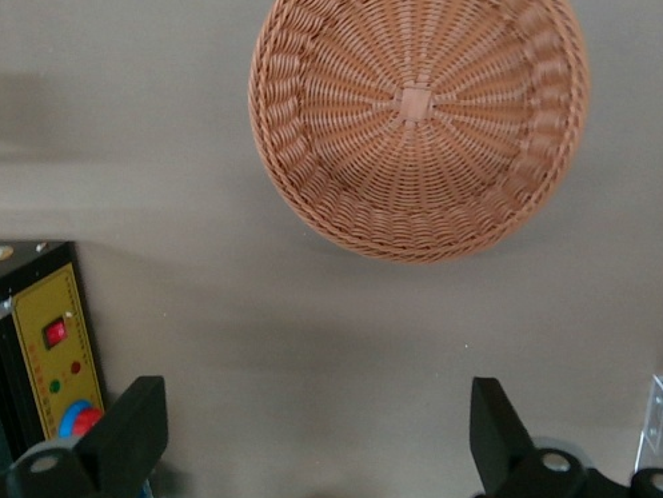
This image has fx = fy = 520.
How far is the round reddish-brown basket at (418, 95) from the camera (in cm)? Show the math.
Actual size: about 28.8 cm
Edge pixels: (250, 88), (587, 88)
Size in the image = 587 - 250 = 337 px
Distance = focal length * actual size / size in the image = 520 * 28.8 / 337 = 44.4 cm
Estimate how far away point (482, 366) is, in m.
0.578
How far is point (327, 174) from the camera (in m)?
0.515
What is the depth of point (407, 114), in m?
0.494
